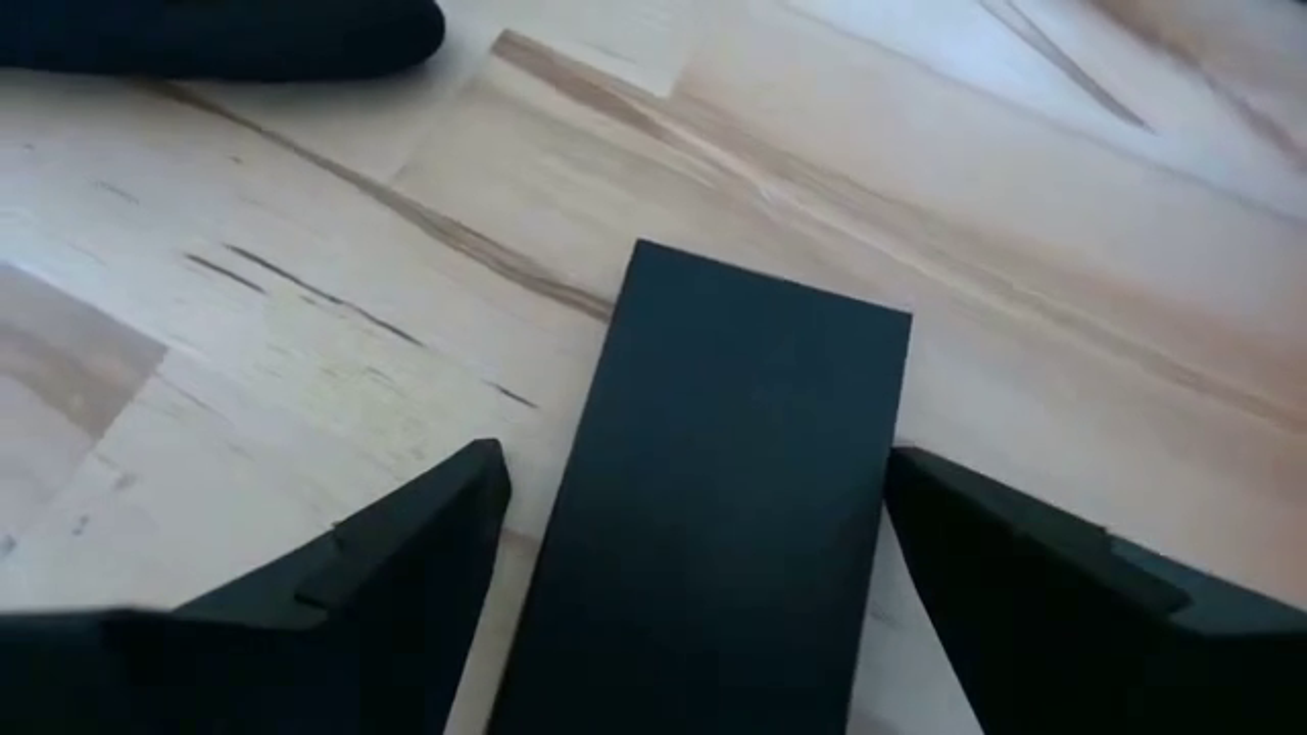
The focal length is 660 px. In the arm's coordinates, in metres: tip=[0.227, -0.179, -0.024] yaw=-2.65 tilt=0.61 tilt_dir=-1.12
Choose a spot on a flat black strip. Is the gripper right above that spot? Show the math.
Flat black strip: pixel (728, 491)
Going straight down, the gripper lands at: (712, 477)
Gap right in the picture ≈ 0.000 m
Gap up in the picture ≈ -0.004 m
Picture right, in the arm's axes = (cos(yaw), sin(yaw)) = (cos(-2.65), sin(-2.65)) = (-0.882, -0.472)
Picture up, in the arm's axes = (-sin(yaw), cos(yaw)) = (0.472, -0.882)
Move = gap right × picture right + gap up × picture up = 0.000 × (-0.882, -0.472) + (-0.004) × (0.472, -0.882) = (-0.002, 0.004) m
Goal = tip + move = (0.227, -0.179) + (-0.002, 0.004) = (0.225, -0.175) m
Distance to move = √((-0.002)² + 0.004²) = 0.004 m
Lined up (within 0.02 m)? 0.004 < 0.02, so yes
